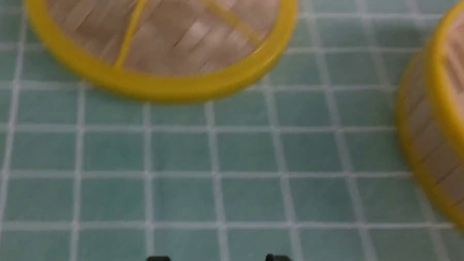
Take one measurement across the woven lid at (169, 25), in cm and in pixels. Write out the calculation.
Physical size ~ 17.3 cm
Opposite edges: (59, 25), (273, 25)
Size in the image = 273 - 59 = 214 px
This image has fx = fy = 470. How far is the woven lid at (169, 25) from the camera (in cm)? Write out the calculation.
Depth = focal length * physical size / size in the image = 470 * 17.3 / 214 = 38.0 cm
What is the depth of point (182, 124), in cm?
36.0
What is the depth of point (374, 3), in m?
0.43
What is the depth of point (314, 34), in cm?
41.0
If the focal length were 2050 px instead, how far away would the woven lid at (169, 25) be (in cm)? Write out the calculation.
Depth = focal length * physical size / size in the image = 2050 * 17.3 / 214 = 165.7 cm
